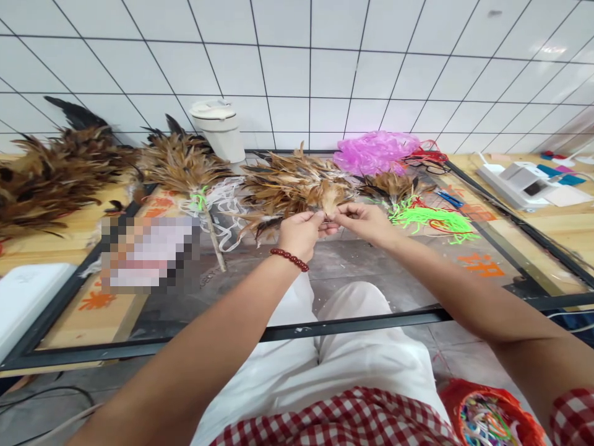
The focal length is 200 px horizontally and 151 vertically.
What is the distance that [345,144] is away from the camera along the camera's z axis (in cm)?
48.0

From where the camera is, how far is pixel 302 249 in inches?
10.31

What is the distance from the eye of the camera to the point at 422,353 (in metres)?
0.387

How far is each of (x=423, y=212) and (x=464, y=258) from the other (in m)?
1.092

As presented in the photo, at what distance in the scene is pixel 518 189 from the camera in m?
0.402

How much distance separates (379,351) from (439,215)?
0.373 m

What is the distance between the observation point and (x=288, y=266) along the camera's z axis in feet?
0.820

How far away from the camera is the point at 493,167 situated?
477 millimetres

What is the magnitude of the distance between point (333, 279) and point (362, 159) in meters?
0.871

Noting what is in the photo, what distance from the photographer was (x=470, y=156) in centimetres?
59.2

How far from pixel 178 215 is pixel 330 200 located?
305 mm

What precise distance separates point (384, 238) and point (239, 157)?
462mm

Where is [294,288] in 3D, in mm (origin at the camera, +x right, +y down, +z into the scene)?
(-3, 203, 456)

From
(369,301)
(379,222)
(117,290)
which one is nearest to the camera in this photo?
(379,222)

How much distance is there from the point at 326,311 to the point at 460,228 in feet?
1.404

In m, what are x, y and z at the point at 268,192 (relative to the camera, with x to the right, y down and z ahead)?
(-0.051, -0.075, 0.374)

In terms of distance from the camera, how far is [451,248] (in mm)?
1176

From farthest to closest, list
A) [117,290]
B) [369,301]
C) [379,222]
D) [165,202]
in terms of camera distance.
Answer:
1. [369,301]
2. [165,202]
3. [117,290]
4. [379,222]

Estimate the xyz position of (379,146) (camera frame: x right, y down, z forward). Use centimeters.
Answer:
(21.0, -25.5, 47.5)

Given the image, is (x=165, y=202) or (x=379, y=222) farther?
(x=165, y=202)

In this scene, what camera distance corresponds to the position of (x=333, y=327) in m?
0.245

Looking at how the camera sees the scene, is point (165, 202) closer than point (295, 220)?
No
